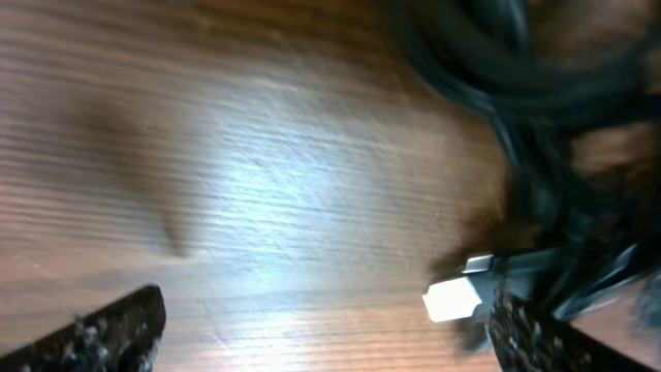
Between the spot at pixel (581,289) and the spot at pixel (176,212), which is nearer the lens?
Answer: the spot at pixel (176,212)
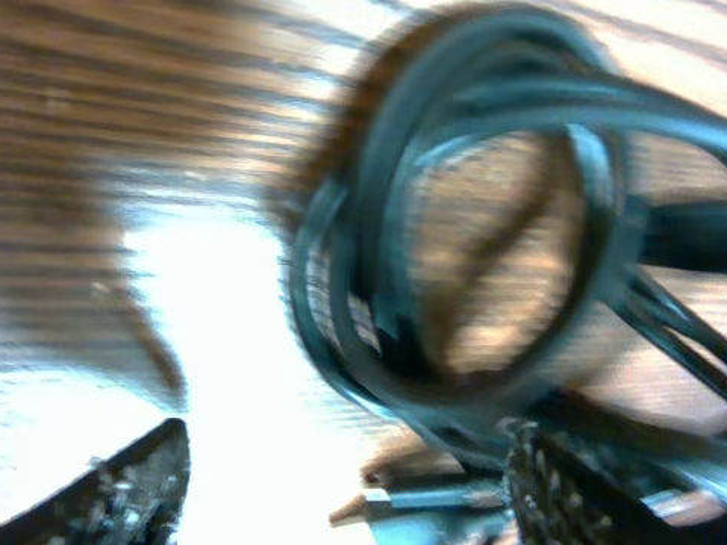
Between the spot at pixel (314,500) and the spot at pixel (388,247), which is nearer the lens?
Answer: the spot at pixel (388,247)
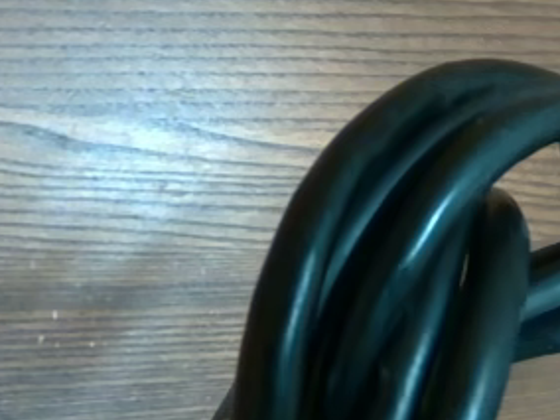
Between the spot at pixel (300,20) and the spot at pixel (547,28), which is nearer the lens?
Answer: the spot at pixel (300,20)
